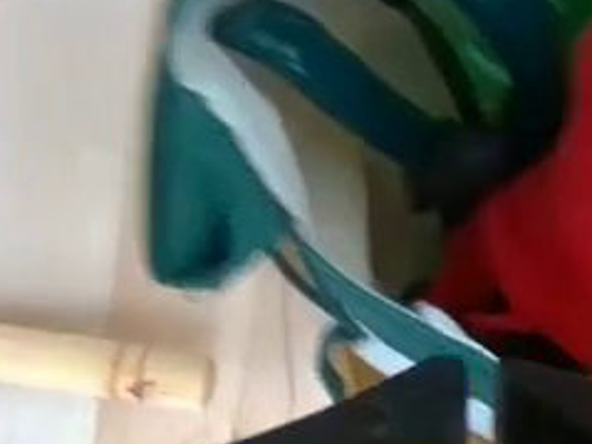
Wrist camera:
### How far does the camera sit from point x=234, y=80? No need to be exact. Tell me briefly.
Maybe 5in.

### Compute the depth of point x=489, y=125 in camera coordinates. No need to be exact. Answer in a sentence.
It's about 7in away.

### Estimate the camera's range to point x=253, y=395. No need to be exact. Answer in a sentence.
I'd estimate 11in.

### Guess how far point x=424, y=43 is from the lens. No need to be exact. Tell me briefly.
Roughly 6in.

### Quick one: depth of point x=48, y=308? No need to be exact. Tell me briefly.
About 10in from the camera.

